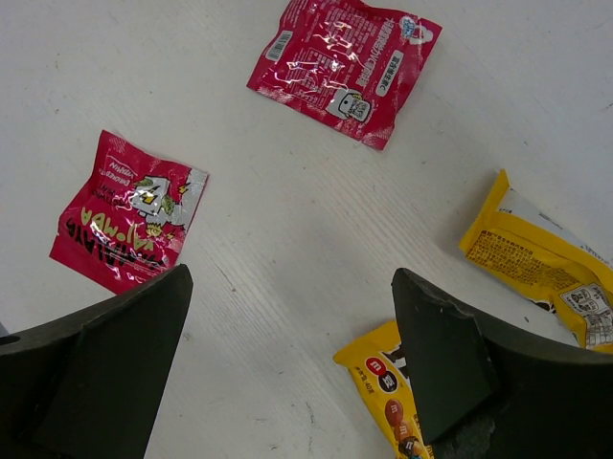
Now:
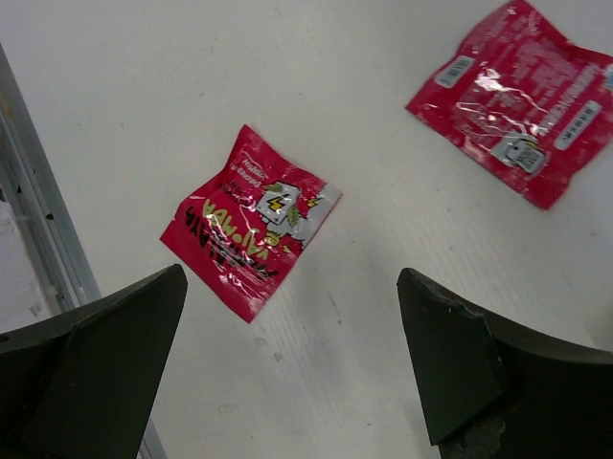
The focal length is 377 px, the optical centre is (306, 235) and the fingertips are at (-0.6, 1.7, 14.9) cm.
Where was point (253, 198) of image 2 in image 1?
[126, 196]
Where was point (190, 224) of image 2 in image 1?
[73, 234]
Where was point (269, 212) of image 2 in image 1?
[145, 206]
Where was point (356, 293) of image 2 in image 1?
[242, 260]
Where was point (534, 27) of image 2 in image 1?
out of view
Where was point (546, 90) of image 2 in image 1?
[356, 48]
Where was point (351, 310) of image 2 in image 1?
[241, 275]
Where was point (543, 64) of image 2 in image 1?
[348, 26]
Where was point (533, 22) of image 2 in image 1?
out of view
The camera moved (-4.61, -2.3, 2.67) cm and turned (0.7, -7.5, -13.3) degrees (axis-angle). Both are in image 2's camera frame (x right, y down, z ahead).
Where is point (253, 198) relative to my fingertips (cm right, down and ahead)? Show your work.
Match in image 1: (126, 196)
Lens distortion: small
Without the rotation = (126, 196) rotated by (-0.7, 7.5, 13.3) degrees = (195, 170)
Shift in x = 195 - 253 = -58 px
Pixels from centre = 195 - 306 = -111 px
Depth = (focal length × move right - pixels from centre × move ahead) / shift = (377 × (-4.61) - (-111) × 2.67) / (-58) = (-1737.97 - (-296.37)) / (-58) = -1441.6 / (-58) = 24.9 cm
Right of the camera = (x - centre x) × depth / focal length = (253 - 306) × 24.9 / 377 = -3.5 cm
Down from the camera = (y - centre y) × depth / focal length = (198 - 235) × 24.9 / 377 = -2.4 cm
From the fingertips = (right, down, depth) - fingertips = (-3.5, -2.4, 24.9) - (-0.6, 1.7, 14.9) = (-2.9, -4.1, 10.0) cm
Between the fingers? no
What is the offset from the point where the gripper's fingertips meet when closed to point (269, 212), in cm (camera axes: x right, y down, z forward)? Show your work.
Match in image 1: (145, 206)
Lens distortion: small
Without the rotation = (145, 206) rotated by (-0.7, 7.5, 13.3) degrees = (210, 183)
Shift in x = 210 - 269 = -59 px
Pixels from centre = 210 - 306 = -96 px
Depth = (focal length × move right - pixels from centre × move ahead) / shift = (377 × (-4.61) - (-96) × 2.67) / (-59) = (-1737.97 - (-256.32)) / (-59) = -1481.65 / (-59) = 25.1 cm
Right of the camera = (x - centre x) × depth / focal length = (269 - 306) × 25.1 / 377 = -2.5 cm
Down from the camera = (y - centre y) × depth / focal length = (212 - 235) × 25.1 / 377 = -1.5 cm
From the fingertips = (right, down, depth) - fingertips = (-2.5, -1.5, 25.1) - (-0.6, 1.7, 14.9) = (-1.9, -3.2, 10.2) cm
Between the fingers? no
